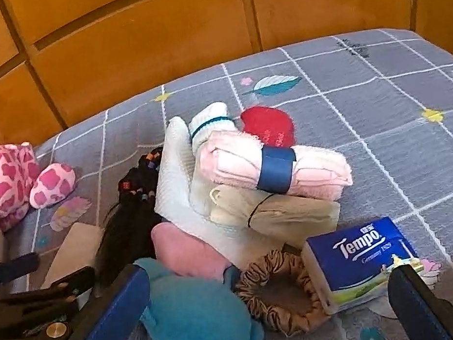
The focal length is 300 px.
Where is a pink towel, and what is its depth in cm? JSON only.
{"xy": [229, 158], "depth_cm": 23.8}
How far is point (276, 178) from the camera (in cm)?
24.8
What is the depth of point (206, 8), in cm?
43.9
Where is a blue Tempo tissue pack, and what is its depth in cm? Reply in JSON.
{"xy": [348, 264], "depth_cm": 18.7}
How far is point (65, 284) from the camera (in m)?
0.18
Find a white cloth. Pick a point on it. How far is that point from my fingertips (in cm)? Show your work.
Where the fingertips would meet: at (270, 261), depth ≈ 12.9 cm
White cloth: at (284, 217), depth ≈ 23.3 cm
Forward = object depth - fingertip depth = 23.3 - 12.9 = 10.4 cm
Right of the fingertips ≈ 1.1 cm
Down from the fingertips ≈ -0.6 cm
Straight-line distance = √(forward² + right² + down²) = √(10.4² + 1.1² + (-0.6)²) = 10.5 cm
